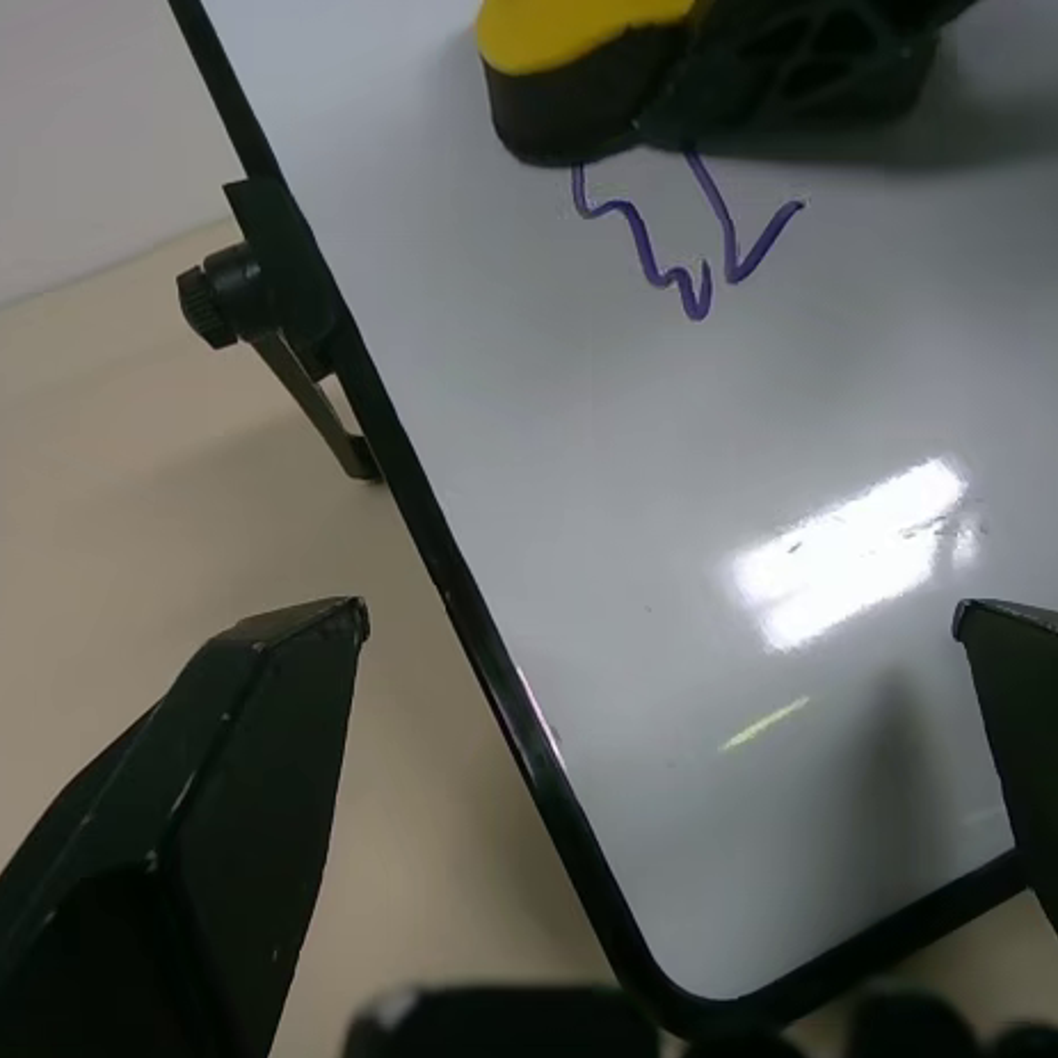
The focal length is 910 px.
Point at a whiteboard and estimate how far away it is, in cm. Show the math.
Pixel: (1015, 371)
Endpoints: (764, 161), (764, 986)
Apparent span = 986 - 161 = 825 px
Actual span ≈ 12.4 cm
Distance from the camera = focal length × actual span / apparent span = 910 × 12.4 / 825 = 13.7 cm
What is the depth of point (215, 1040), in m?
0.067
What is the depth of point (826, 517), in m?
0.128
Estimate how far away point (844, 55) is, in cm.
12.7
